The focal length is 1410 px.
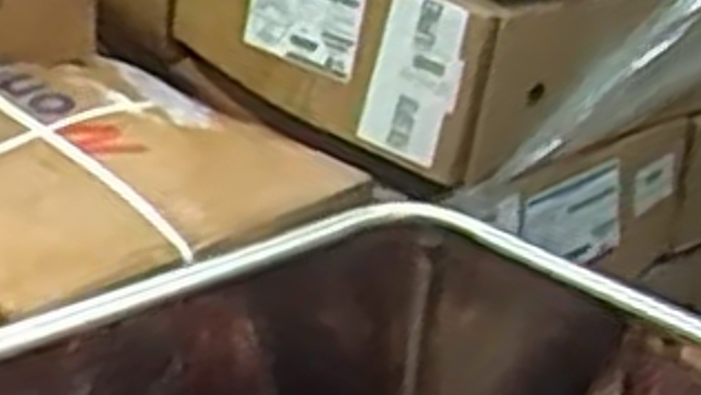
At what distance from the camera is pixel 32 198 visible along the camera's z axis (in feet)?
3.818

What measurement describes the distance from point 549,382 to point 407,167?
0.789 feet

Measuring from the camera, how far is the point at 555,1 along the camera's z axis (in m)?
1.270

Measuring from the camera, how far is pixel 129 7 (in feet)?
5.053

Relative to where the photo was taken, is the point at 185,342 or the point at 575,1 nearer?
the point at 185,342

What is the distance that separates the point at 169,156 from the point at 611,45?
43.7cm

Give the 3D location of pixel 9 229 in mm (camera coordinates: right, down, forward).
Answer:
(-275, 26, 1126)

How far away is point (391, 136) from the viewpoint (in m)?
1.298

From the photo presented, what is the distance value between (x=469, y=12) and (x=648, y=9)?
24.9 centimetres

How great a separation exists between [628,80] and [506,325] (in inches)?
14.73

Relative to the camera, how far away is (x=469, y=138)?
127.5 centimetres

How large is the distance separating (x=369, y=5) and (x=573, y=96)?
8.68 inches

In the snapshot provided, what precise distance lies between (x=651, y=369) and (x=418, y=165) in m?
0.385

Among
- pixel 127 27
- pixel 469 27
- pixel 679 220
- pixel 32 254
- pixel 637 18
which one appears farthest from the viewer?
pixel 679 220

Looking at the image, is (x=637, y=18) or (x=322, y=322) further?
(x=637, y=18)

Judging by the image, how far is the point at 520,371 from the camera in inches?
46.69

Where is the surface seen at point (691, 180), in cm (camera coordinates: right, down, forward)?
(39.7, -2.0, 167.1)

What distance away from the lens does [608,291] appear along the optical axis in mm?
844

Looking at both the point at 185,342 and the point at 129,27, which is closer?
the point at 185,342

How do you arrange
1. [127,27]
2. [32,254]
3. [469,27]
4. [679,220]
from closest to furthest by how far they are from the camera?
[32,254]
[469,27]
[127,27]
[679,220]

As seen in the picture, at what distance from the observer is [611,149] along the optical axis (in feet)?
4.804

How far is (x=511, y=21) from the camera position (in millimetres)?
1221

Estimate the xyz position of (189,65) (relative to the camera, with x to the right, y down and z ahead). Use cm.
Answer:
(-17.2, -14.1, 150.0)
